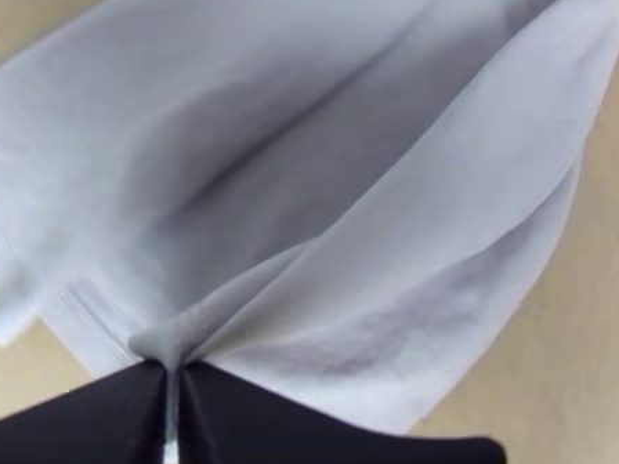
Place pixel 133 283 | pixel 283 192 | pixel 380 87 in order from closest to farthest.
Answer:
pixel 133 283, pixel 283 192, pixel 380 87

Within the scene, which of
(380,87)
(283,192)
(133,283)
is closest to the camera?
(133,283)

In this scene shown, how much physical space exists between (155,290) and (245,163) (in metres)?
0.07

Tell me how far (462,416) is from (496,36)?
0.756ft

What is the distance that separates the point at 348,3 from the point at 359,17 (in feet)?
0.04

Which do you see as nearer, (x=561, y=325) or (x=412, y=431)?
(x=412, y=431)

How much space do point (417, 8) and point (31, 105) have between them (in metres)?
0.23

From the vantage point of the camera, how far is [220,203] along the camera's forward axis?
210 millimetres

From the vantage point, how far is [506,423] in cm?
23.0

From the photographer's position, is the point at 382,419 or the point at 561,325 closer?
the point at 382,419

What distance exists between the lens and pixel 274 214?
0.21 metres

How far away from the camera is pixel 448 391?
0.716ft

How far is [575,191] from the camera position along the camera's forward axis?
0.28 m

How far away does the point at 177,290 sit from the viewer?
0.645 feet

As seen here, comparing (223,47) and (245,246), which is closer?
(245,246)

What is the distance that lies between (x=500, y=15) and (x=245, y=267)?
25.5 centimetres

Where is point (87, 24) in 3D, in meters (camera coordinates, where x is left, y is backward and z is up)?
(0.110, -0.215, 0.112)

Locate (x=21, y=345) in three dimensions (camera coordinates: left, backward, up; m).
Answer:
(0.120, -0.172, -0.050)

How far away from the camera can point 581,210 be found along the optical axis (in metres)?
0.28

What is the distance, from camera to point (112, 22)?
0.22 meters

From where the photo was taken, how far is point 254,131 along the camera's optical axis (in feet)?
0.73

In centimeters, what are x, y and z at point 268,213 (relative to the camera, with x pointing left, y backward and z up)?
(1.8, -21.4, 0.8)

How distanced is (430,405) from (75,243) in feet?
0.58
